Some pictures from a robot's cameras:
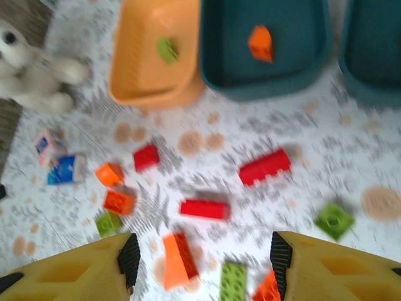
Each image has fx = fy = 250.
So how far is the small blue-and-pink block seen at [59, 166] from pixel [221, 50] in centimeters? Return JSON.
{"answer_cm": 36.7}
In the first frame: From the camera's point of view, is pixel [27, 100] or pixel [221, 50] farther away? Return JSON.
{"answer": "pixel [27, 100]"}
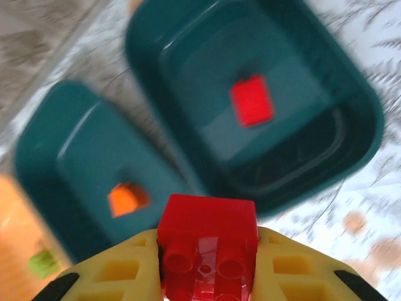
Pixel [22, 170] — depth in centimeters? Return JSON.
{"answer_cm": 31.0}
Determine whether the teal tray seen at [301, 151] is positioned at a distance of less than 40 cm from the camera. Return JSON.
{"answer": true}
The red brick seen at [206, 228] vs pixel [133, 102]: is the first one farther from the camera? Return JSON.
{"answer": false}
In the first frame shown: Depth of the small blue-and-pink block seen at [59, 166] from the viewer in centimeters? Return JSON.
{"answer_cm": 46.4}
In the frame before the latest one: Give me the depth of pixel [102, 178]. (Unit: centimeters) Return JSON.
{"answer_cm": 41.4}
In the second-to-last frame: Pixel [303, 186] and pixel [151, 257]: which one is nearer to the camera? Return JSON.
{"answer": "pixel [303, 186]"}
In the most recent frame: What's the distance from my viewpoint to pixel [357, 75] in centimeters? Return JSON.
{"answer_cm": 18.4}
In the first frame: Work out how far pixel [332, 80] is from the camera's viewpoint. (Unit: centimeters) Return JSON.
{"answer_cm": 32.2}
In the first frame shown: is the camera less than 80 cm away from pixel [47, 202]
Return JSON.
{"answer": true}
